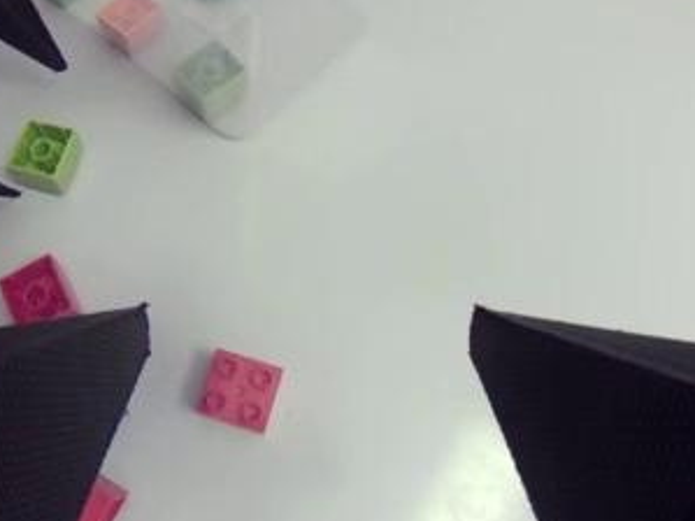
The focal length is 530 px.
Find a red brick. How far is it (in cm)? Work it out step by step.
Pixel: (240, 389)
Edge pixels: (203, 379), (272, 402)
Apparent size = sqrt((272 - 203)**2 + (402 - 379)**2) = 73 px
True size ~ 3.2 cm
Distance = focal length * true size / apparent size = 530 * 3.2 / 73 = 23.2 cm
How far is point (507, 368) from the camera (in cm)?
8.8
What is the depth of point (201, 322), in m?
0.249
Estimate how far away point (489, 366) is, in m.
0.096
